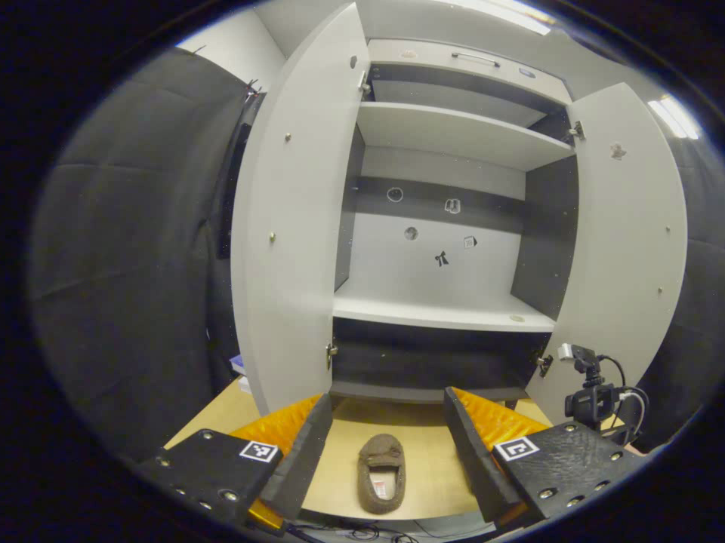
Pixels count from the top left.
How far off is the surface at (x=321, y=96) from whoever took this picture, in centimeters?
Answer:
~20.5 cm
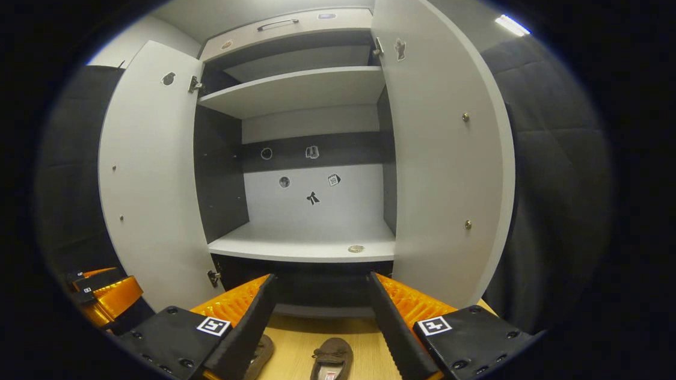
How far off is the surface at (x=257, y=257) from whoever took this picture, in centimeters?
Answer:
~38.5 cm
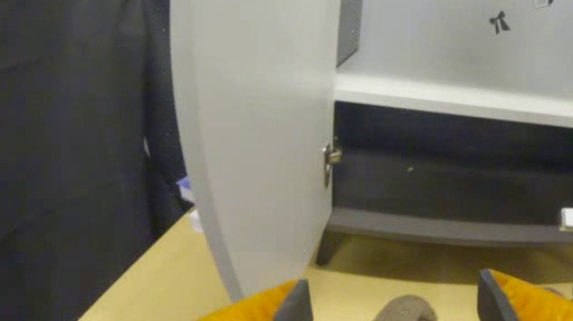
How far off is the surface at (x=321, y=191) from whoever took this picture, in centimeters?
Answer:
~41.0 cm
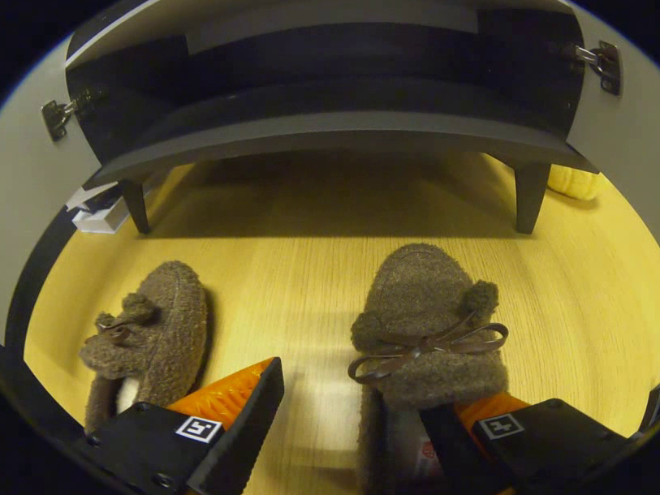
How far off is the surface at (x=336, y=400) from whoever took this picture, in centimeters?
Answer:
~14.8 cm
